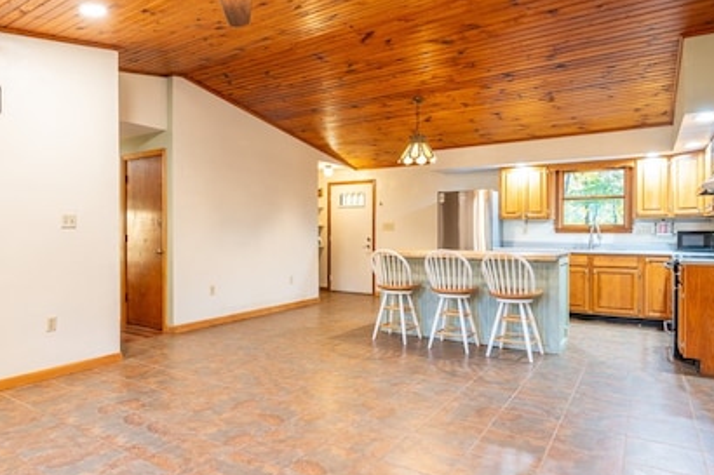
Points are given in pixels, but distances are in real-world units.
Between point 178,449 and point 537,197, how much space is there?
18.6 ft

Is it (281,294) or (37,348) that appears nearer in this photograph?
(37,348)

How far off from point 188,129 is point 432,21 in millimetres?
2929

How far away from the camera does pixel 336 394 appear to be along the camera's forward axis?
3.40m

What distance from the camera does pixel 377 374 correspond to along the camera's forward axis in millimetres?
3832

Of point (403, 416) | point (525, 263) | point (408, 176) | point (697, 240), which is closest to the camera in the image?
point (403, 416)

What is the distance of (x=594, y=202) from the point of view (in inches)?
260

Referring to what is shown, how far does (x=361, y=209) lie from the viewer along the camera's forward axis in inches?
337

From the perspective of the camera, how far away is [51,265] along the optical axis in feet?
12.2

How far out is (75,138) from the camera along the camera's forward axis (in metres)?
3.88

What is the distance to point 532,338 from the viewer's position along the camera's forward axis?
15.2 feet

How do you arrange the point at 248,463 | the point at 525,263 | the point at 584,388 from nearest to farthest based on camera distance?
the point at 248,463 < the point at 584,388 < the point at 525,263

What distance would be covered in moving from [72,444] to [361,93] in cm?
435

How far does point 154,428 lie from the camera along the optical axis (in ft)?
9.15

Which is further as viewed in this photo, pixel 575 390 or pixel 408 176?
pixel 408 176

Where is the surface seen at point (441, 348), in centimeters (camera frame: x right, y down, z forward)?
(80, 107, 466)

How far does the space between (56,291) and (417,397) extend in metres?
2.95

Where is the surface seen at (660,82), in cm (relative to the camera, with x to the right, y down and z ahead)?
(295, -152, 480)

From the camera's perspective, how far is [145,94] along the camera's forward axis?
4981 millimetres

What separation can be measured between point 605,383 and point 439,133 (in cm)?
393

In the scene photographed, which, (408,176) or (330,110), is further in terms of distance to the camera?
(408,176)

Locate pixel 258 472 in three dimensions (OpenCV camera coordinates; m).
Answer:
(-0.48, 1.13, 2.31)

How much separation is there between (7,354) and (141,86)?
2911mm
